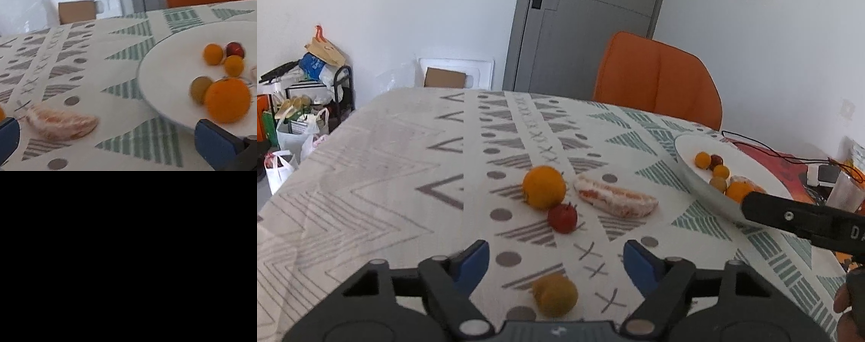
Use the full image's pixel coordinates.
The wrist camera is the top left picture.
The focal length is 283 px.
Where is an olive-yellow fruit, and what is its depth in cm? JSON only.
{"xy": [200, 89], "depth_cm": 25.0}
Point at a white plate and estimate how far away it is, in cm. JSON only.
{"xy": [157, 68], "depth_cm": 29.1}
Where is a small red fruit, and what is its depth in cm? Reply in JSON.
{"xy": [235, 50], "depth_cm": 29.3}
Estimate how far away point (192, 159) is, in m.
0.21
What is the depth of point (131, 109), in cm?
28.2
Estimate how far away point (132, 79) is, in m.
0.33
